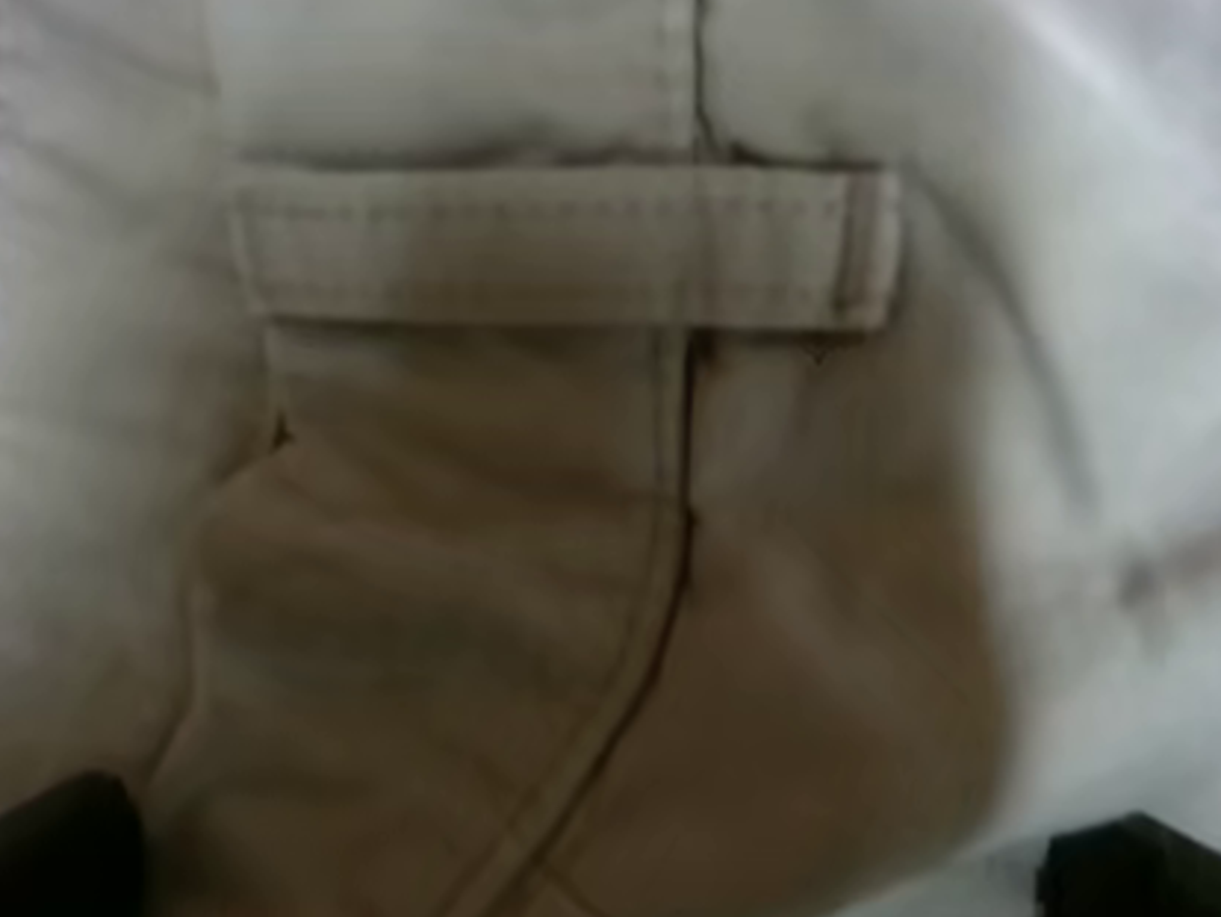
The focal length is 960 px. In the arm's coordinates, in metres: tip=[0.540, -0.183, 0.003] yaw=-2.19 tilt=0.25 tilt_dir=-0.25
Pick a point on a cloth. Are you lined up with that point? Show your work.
Cloth: pixel (609, 602)
Going straight down, the gripper lands at: (594, 830)
Offset right in the picture ~ 0.002 m
Offset up in the picture ~ 0.025 m
Picture right, in the arm's axes = (cos(yaw), sin(yaw)) = (cos(-2.19), sin(-2.19)) = (-0.580, -0.814)
Picture up, in the arm's axes = (-sin(yaw), cos(yaw)) = (0.814, -0.580)
Move = offset right * picture right + offset up * picture up = 0.002 * (-0.580, -0.814) + 0.025 * (0.814, -0.580) = (0.019, -0.016) m
Goal = tip + move = (0.540, -0.183) + (0.019, -0.016) = (0.559, -0.199) m
Length of the move = sqrt(0.019**2 + (-0.016)**2) = 0.025 m
Lined up (within 0.02 m)? 0.025 >= 0.02, so no
